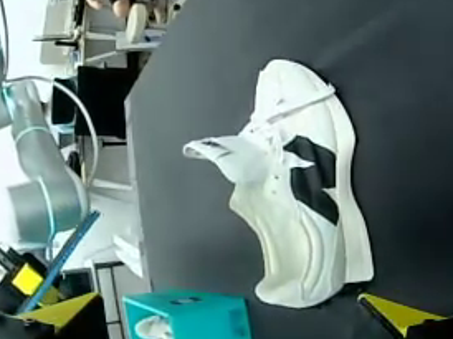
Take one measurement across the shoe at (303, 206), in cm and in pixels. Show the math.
Real size ≈ 20.8 cm
Edges: (254, 112), (343, 283)
Apparent size = √((343 − 254)² + (283 − 112)²) = 193 px
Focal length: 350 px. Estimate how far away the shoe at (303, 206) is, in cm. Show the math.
Distance = focal length × real size ÷ apparent size = 350 × 20.8 ÷ 193 = 37.7 cm
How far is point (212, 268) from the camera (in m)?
0.68
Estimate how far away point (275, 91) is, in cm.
39.1
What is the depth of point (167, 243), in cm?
88.7
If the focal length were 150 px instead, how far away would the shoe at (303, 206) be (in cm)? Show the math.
Distance = focal length × real size ÷ apparent size = 150 × 20.8 ÷ 193 = 16.2 cm
